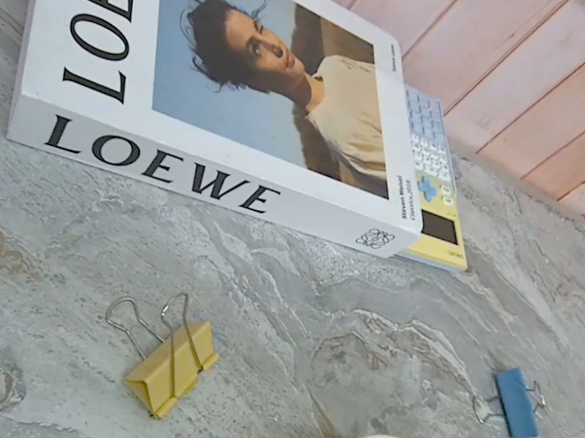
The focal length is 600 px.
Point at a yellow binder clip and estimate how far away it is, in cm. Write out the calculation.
Location: (164, 376)
Edges: (125, 296), (192, 387)
Size in the image = sqrt((192 - 125)^2 + (387 - 296)^2) = 113 px
True size: about 5.9 cm
Depth = focal length * true size / size in the image = 600 * 5.9 / 113 = 31.3 cm
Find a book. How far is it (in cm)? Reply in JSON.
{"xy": [205, 77], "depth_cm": 35.4}
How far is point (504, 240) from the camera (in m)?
0.546
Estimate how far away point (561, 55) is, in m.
0.516
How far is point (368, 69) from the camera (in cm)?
44.6
